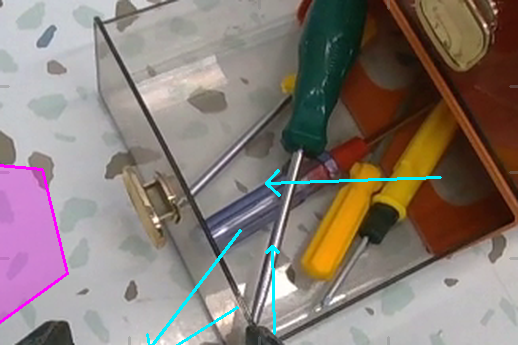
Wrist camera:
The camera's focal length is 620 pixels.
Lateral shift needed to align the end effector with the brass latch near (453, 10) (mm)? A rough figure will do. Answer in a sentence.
Measured sideways from the fingers, the position of the brass latch near (453, 10) is 109 millimetres to the right.
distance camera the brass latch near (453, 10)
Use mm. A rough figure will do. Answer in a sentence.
From the viewpoint of this photo, the brass latch near (453, 10) is 233 millimetres away.
